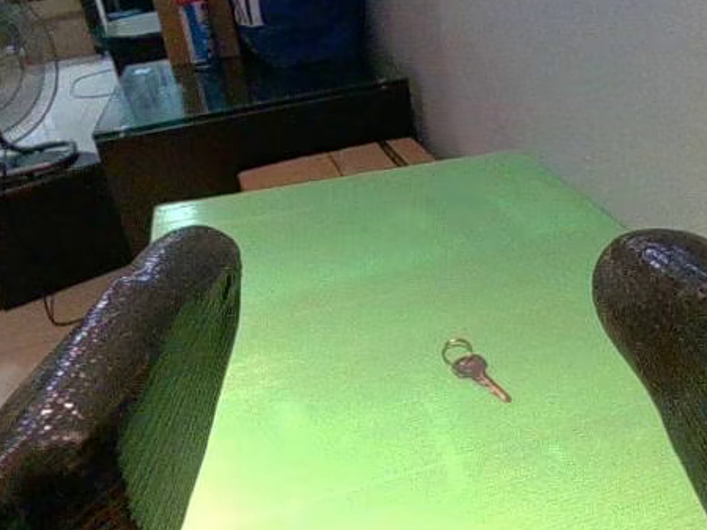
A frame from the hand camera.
Give a pixel on the key, and its distance along the optical axis in inches. Answer unknown if you can't see it. Answer: column 474, row 370, 17 inches
What's the camera's distance to the spot at pixel column 350, row 186? No need to be exact. Answer: About 29 inches
